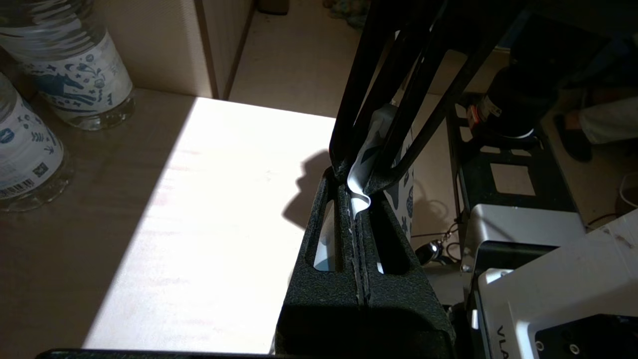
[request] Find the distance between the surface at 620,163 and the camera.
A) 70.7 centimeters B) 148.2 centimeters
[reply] B) 148.2 centimeters
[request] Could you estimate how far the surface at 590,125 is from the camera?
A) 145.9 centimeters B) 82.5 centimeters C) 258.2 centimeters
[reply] A) 145.9 centimeters
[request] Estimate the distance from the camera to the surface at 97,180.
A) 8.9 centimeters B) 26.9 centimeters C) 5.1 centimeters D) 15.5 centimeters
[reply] B) 26.9 centimeters
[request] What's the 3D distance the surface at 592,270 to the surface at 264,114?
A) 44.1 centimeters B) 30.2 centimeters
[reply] B) 30.2 centimeters
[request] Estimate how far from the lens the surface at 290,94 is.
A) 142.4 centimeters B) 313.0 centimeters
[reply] A) 142.4 centimeters
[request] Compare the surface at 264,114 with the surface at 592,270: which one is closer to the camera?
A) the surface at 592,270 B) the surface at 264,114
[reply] A) the surface at 592,270
